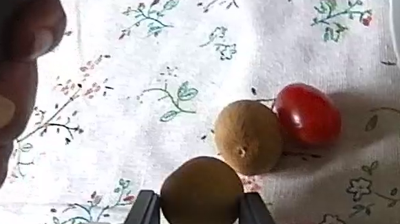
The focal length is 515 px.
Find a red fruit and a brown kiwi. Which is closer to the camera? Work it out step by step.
Red fruit: at (309, 112), depth ≈ 18.6 cm
Brown kiwi: at (203, 194), depth ≈ 13.7 cm
Depths: 13.7 < 18.6
Answer: brown kiwi
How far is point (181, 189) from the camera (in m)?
0.139
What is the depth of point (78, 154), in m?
0.251
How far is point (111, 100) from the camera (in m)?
0.263
